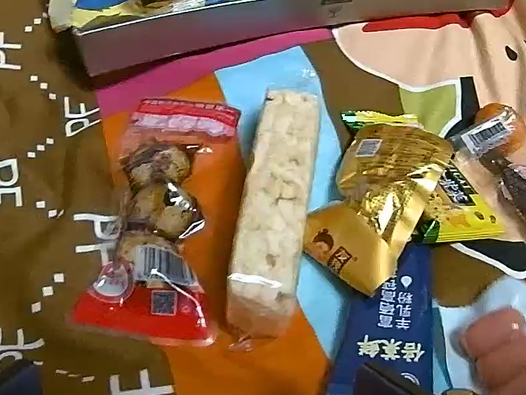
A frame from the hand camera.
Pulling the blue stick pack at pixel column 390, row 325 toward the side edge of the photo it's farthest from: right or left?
left
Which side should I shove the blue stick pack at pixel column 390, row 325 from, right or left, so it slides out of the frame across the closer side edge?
left
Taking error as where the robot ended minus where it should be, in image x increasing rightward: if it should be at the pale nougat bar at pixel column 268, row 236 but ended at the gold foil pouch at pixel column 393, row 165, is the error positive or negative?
positive
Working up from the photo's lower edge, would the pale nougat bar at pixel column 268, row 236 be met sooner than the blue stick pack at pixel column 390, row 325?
no
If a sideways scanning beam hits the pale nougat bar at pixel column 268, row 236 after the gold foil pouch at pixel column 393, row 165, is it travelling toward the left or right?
left
